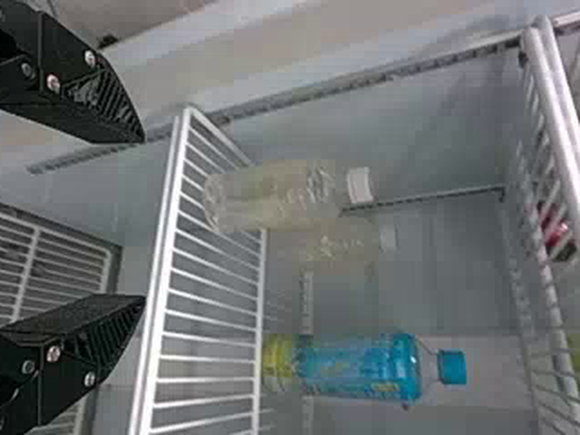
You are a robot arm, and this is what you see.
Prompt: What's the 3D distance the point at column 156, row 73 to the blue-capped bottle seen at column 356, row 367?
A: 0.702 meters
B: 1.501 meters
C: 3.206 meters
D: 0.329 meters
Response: D

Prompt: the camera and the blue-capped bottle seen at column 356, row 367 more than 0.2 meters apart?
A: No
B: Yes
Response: B

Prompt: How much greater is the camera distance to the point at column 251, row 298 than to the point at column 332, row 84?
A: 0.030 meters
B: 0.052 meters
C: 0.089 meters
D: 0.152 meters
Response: C

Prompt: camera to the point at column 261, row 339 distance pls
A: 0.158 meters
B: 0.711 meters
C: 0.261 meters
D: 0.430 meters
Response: D

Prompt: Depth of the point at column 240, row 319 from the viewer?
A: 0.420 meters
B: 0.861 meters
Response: A

